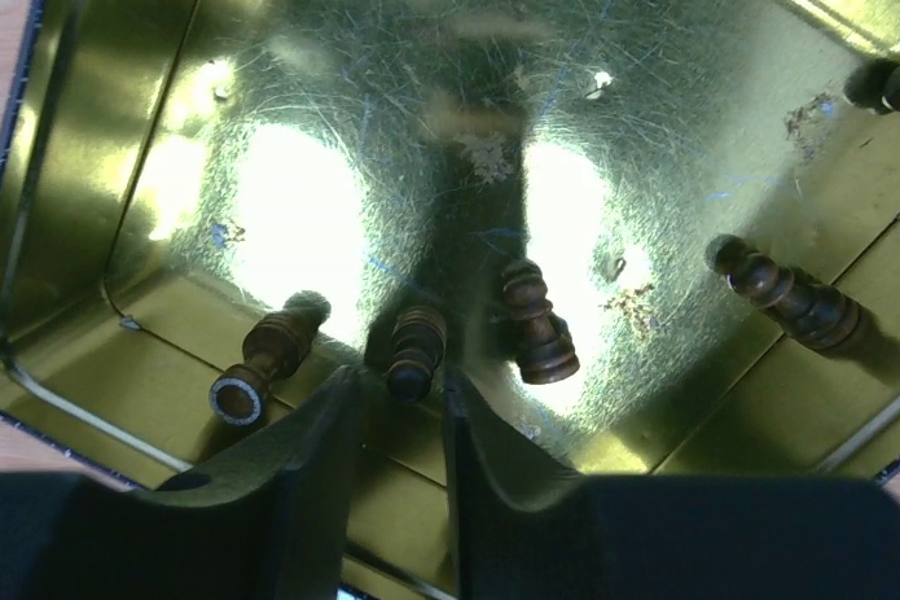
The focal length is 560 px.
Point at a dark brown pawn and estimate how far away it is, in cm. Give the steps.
Position in the image: (547, 359)
Edges: (513, 264), (554, 381)
Size in the image = sqrt((554 - 513)**2 + (381 - 264)**2) = 124 px
Actual size ~ 3.2 cm
Distance = focal length * actual size / size in the image = 560 * 3.2 / 124 = 14.5 cm
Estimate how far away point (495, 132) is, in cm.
13.5
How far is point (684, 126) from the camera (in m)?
0.131
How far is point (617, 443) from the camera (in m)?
0.167
